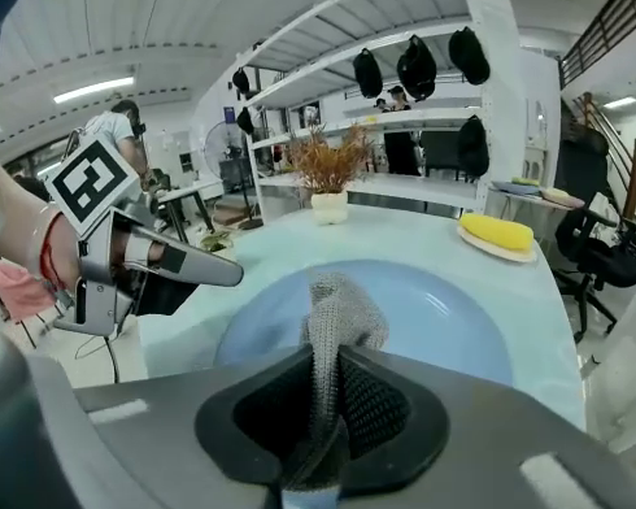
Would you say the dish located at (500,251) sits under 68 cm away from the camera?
Yes

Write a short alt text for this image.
A gripper holding a grey knitted cloth above a blue round surface on a table in a busy workspace.

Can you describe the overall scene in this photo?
A gripper holds a grey knitted cloth over a large blue round surface on a pale table, while a second gripper device with a black-and-white marker is on a person's arm at the left. A potted plant with brownish-orange foliage and a yellow item on a plate are also on the table. Behind them is a bright indoor workspace with white shelves, hanging black items, chairs and a few people.

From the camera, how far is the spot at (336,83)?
131.0 cm

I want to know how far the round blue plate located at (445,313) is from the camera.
18.5 cm

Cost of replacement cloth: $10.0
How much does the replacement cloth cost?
$10.0

